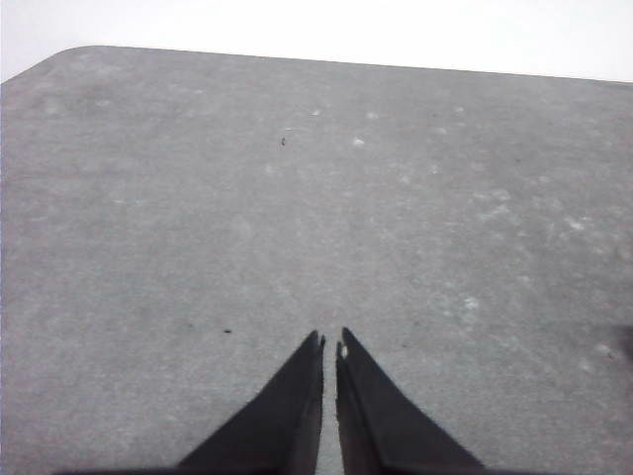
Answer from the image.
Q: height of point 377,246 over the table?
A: 0.0 cm
